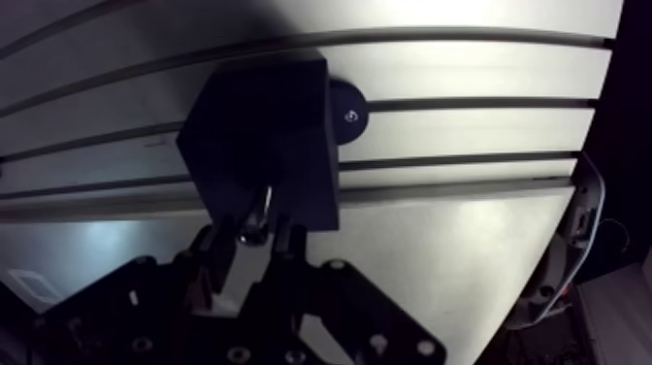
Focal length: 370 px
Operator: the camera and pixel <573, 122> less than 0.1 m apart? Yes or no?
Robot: No.
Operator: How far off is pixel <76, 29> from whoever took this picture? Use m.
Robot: It's about 0.190 m away.
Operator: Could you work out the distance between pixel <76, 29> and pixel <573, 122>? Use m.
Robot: About 0.361 m apart.
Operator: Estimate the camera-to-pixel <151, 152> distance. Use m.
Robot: About 0.267 m from the camera.
